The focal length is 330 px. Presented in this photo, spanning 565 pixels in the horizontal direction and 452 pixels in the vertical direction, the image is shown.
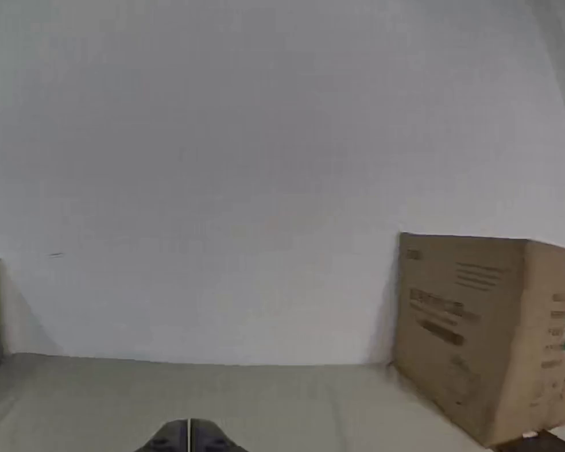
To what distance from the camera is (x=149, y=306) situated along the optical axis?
40.17 inches

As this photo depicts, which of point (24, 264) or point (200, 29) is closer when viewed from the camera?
point (24, 264)

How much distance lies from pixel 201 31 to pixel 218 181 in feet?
1.95

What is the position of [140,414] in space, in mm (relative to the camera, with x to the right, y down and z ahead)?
(-330, 460, 645)

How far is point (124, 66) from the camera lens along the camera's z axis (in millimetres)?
1028

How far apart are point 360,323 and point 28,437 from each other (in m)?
1.11

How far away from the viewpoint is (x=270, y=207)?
1117 millimetres

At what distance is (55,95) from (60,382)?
1.04m

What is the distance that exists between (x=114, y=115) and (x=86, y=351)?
2.870 feet

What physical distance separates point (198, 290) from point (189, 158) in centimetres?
45.2

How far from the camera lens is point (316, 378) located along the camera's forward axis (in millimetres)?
1000

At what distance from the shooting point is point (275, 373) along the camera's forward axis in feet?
3.35

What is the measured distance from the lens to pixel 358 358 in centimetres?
116.9

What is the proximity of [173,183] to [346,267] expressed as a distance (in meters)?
0.67

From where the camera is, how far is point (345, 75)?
3.894 ft

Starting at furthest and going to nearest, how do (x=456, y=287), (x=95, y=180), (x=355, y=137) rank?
(x=355, y=137)
(x=95, y=180)
(x=456, y=287)

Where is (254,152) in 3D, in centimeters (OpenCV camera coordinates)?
(-8.7, -25.2, 111.3)

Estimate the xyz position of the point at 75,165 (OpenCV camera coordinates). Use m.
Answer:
(-0.703, -0.244, 0.981)

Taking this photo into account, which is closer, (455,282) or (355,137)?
(455,282)

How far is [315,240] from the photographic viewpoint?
114.5cm

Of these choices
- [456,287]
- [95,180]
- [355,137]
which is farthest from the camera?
[355,137]

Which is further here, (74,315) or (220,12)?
(220,12)

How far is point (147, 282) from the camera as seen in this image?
1.02 meters
